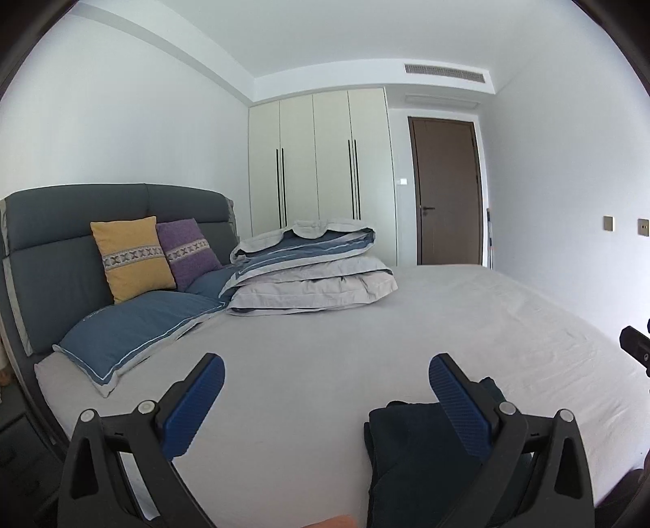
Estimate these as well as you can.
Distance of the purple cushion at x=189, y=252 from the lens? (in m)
1.286 m.
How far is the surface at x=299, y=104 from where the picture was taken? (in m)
2.617 m.
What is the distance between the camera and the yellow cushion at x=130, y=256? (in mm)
882 mm.
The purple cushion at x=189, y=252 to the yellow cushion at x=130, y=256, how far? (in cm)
42.1 cm.
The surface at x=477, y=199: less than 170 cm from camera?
No.
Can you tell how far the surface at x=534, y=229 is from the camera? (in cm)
174.8 cm.
